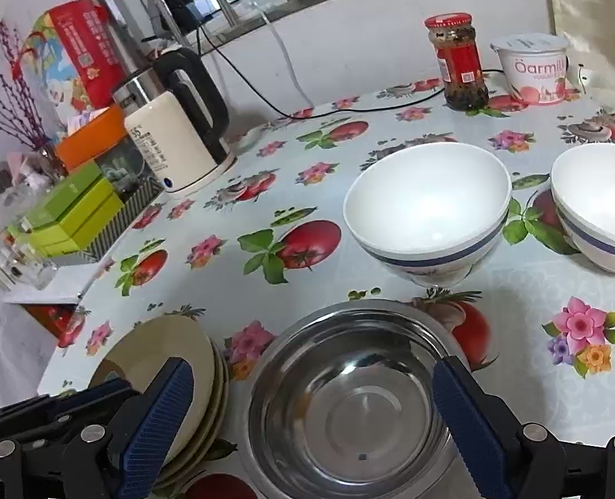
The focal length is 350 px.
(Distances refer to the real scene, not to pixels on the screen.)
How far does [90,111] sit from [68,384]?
23.45 inches

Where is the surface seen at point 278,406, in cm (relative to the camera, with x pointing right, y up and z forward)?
(-1.8, -9.6, 19.7)

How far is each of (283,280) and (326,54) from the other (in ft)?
1.687

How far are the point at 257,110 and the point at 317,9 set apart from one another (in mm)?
267

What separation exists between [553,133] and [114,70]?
0.869m

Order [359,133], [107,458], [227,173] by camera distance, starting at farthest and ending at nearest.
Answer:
[227,173], [359,133], [107,458]

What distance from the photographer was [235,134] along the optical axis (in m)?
0.781

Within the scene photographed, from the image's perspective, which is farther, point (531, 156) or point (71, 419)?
point (531, 156)

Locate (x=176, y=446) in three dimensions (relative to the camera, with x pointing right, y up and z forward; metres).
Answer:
(-0.086, -0.127, 0.188)

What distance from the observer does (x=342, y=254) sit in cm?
30.6

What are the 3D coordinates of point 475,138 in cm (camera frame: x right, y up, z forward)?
(19.8, 13.3, 36.2)

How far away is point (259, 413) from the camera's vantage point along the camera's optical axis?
0.188m

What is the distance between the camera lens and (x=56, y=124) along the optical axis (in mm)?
677

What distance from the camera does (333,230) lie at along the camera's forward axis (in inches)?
13.24

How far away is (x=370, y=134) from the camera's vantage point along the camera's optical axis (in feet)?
1.536

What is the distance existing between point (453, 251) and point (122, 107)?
561 mm

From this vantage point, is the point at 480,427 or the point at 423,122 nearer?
the point at 480,427

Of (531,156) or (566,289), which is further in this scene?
(531,156)

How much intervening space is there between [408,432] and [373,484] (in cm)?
3.7

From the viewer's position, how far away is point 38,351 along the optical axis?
0.929 meters

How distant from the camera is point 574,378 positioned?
0.145 m

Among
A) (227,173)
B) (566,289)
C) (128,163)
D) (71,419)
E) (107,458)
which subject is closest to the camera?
(107,458)

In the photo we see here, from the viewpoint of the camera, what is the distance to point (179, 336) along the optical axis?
0.269m
